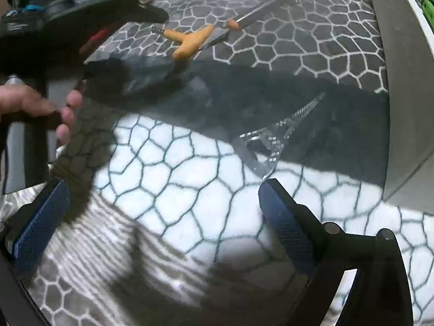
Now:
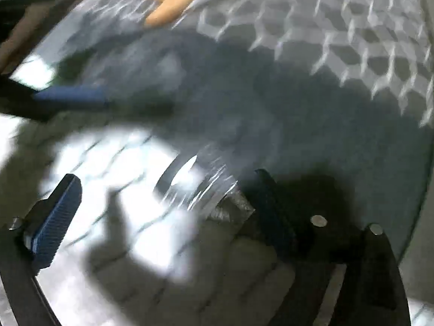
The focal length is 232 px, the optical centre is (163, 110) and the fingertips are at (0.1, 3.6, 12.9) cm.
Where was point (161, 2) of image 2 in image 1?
[181, 42]
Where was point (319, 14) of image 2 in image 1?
[297, 38]
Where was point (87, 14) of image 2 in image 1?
[114, 53]
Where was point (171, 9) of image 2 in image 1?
[191, 46]
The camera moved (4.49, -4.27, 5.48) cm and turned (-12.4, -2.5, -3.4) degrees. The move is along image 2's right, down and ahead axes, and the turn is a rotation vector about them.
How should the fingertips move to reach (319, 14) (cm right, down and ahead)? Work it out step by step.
Match in image 1: (297, 38)
Lens distortion: too large to triangulate
Estimated depth ≈ 13.8 cm
Right of the camera ≈ 12.1 cm
Down from the camera ≈ -7.5 cm
Offset = (right, down, depth) - fingertips = (12.1, -7.5, 13.8) - (0.1, 3.6, 12.9) = (12.0, -11.1, 0.9) cm
Would the fingertips close on that exact spot? no
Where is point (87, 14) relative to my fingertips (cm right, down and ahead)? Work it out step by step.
Match in image 1: (114, 53)
Lens distortion: too large to triangulate
Estimated depth ≈ 28.0 cm
Right of the camera ≈ -10.2 cm
Down from the camera ≈ -12.9 cm
Offset = (right, down, depth) - fingertips = (-10.2, -12.9, 28.0) - (0.1, 3.6, 12.9) = (-10.3, -16.5, 15.1) cm
Would the fingertips close on that exact spot? no
